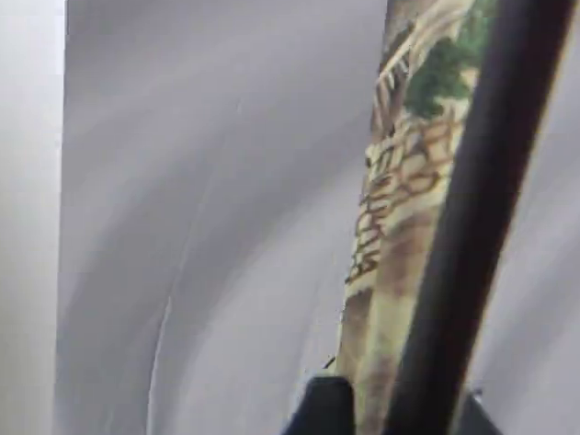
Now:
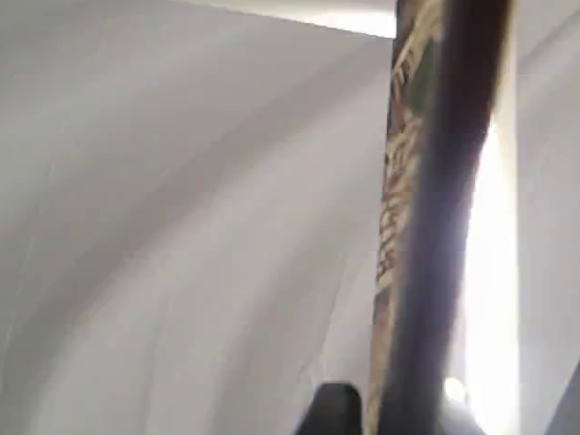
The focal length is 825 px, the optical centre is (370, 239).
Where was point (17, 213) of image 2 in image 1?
[204, 131]
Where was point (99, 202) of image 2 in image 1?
[282, 129]
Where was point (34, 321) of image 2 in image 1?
[207, 239]
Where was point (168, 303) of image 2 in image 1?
[334, 237]
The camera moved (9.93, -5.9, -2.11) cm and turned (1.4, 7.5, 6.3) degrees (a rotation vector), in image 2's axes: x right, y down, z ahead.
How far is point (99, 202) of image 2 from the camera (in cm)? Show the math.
Same point in image 1: (282, 129)
Lens distortion: small
With the camera's turn undone = (282, 129) rotated by (-1.4, -7.5, -6.3) degrees = (160, 164)
Shift in x = 160 - 99 = 61 px
Pixels from centre = 160 - 370 = -210 px
Depth = (focal length · move right - pixels from centre · move ahead) / shift = (825 · 9.93 - (-210) · (-2.11)) / 61 = (8192.25 - 443.1) / 61 = 7749.15 / 61 = 127.0 cm
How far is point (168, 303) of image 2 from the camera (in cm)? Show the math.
Same point in image 1: (334, 237)
Lens distortion: small
With the camera's turn undone = (334, 237) rotated by (-1.4, -7.5, -6.3) degrees = (226, 267)
Shift in x = 226 - 168 = 58 px
Pixels from centre = 226 - 370 = -144 px
Depth = (focal length · move right - pixels from centre · move ahead) / shift = (825 · 9.93 - (-144) · (-2.11)) / 58 = (8192.25 - 303.84) / 58 = 7888.41 / 58 = 136.0 cm
